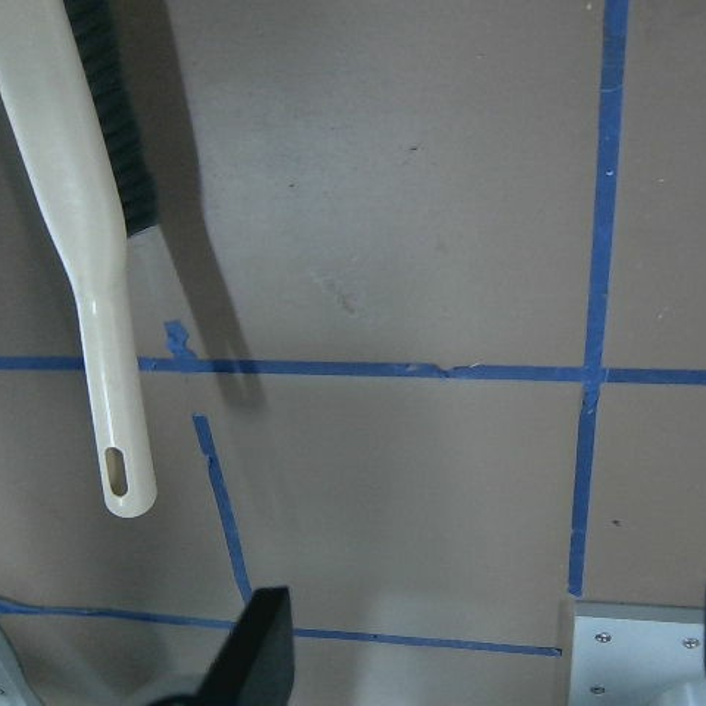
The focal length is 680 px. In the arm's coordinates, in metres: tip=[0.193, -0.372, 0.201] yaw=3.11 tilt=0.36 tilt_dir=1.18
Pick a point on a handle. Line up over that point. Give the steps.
Handle: at (127, 477)
Going straight down, the gripper lands at: (518, 284)
Gap right in the picture ~ -0.182 m
Gap up in the picture ~ -0.071 m
Picture right, in the arm's axes = (cos(yaw), sin(yaw)) = (cos(3.11), sin(3.11)) = (-1.000, 0.032)
Picture up, in the arm's axes = (-sin(yaw), cos(yaw)) = (-0.032, -1.000)
Move = gap right * picture right + gap up * picture up = -0.182 * (-1.000, 0.032) + (-0.071) * (-0.032, -1.000) = (0.184, 0.065) m
Target = tip + move = (0.193, -0.372) + (0.184, 0.065) = (0.377, -0.307) m
Distance to move = sqrt(0.184**2 + 0.065**2) = 0.195 m
Lined up to begin with (within 0.02 m)? 0.195 >= 0.02, so no
